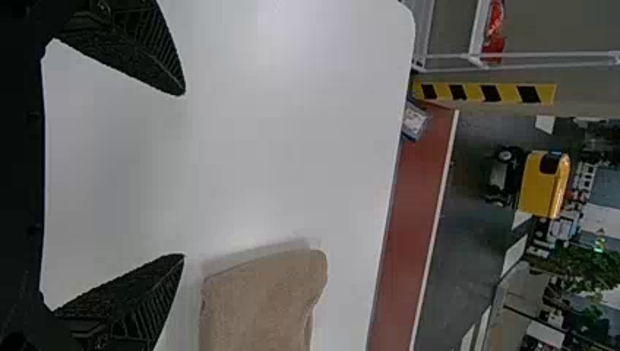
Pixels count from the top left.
1. What depth would a depth sensor at the camera report for the surface at <237, 16>, in cm?
30
2. From the camera, how far is the surface at <489, 138>, in cm?
363
3. Estimate the real-world distance between the surface at <489, 138> and the surface at <411, 236>. [cm]
184
4. The surface at <66, 233> or the surface at <411, 236>, farther from camera?
surface at <411, 236>
5. Give an estimate of the distance between the surface at <237, 16> and the surface at <543, 278>. [cm]
1039
6. Please identify which of the surface at <426, 326> and the surface at <543, 278> is nearest the camera.
surface at <426, 326>
7. Tell me the distance from the viewpoint to the surface at <499, 126>. [cm]
383
8. Give me the direct distance from the surface at <66, 233> to the surface at <426, 326>. [cm]
369
